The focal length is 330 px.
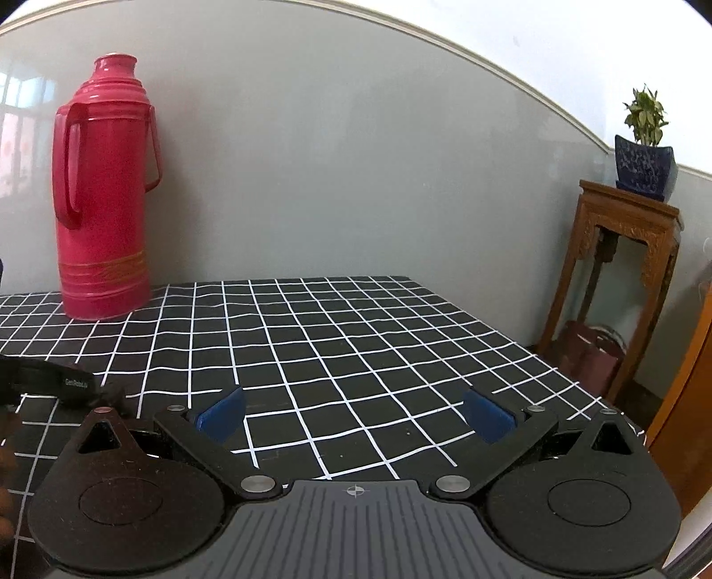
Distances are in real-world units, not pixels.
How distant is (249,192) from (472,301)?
1.943 feet

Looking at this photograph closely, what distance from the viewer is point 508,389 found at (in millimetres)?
326

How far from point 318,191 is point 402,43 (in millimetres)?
356

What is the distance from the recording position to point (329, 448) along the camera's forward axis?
0.231 meters

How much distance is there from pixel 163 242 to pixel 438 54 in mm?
647

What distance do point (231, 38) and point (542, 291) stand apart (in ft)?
3.489

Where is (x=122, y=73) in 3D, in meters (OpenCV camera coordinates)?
(-0.297, -0.298, 0.262)

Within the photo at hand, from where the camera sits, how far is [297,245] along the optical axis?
572 mm

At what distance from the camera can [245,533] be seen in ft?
0.139

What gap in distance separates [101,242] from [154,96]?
25.6 centimetres

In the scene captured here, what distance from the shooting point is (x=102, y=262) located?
0.322 m

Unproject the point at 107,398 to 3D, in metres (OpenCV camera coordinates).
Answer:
(-0.190, 0.070, 0.197)

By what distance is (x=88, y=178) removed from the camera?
27.0 cm

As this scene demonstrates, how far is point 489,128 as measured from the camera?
647 millimetres

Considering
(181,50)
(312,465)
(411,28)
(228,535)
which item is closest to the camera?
(228,535)

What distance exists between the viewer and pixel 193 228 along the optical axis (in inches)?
19.03

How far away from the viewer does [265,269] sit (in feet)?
1.850

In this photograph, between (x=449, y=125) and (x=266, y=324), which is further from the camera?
(x=449, y=125)

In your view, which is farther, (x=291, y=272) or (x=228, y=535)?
(x=291, y=272)

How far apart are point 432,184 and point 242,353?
0.513 meters

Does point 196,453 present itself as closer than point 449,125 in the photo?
Yes

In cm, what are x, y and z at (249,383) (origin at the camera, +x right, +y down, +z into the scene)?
(-9.6, 6.9, 29.0)

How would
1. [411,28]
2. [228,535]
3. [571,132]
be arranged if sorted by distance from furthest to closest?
[571,132] → [411,28] → [228,535]
